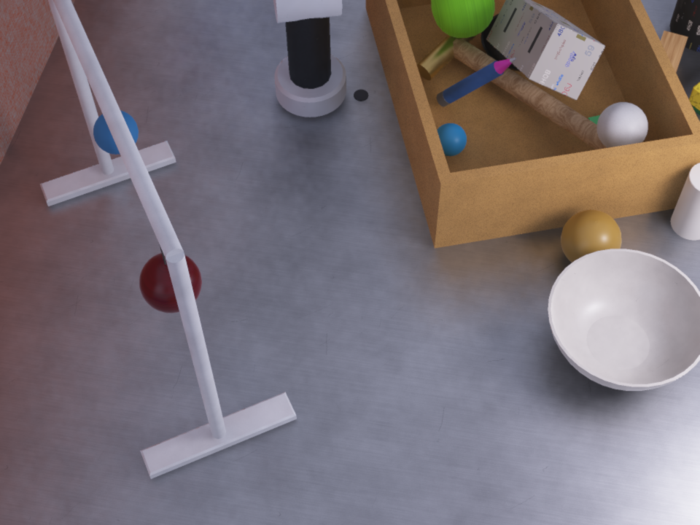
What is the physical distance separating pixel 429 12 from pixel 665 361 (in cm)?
58.4

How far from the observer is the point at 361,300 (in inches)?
48.54

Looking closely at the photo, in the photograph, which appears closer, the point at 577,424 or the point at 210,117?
the point at 577,424

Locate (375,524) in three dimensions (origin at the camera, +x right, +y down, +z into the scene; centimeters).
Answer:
(2.5, 25.9, 108.9)

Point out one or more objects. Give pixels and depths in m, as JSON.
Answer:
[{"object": "coin", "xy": [361, 95], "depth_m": 1.400}]

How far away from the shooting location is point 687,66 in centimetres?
142.6

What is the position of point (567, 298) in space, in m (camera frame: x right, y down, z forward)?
(0.236, 0.039, 1.199)

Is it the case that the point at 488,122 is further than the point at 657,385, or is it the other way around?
the point at 488,122

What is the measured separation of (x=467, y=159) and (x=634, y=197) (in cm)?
20.5

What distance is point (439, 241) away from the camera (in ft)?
4.141

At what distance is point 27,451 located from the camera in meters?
1.135

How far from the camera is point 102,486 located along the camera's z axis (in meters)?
1.113

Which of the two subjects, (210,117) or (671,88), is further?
(210,117)

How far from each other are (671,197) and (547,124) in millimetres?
184

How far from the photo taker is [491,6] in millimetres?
1344

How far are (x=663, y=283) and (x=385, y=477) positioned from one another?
370mm

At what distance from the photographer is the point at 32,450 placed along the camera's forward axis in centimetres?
113.5

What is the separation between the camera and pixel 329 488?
3.644 feet
